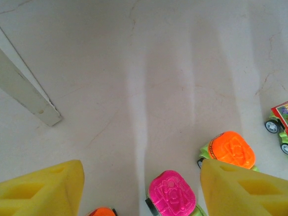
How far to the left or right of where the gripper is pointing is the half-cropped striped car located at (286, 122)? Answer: About 0.126 m to the right, I think.
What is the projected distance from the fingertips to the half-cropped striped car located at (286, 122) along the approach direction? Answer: Something like 0.072 m.
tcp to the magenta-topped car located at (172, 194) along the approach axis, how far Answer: Around 0.014 m forward.
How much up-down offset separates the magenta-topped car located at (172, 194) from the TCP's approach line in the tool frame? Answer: Target offset 0.036 m down.
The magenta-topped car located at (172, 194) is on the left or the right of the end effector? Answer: Looks like right.
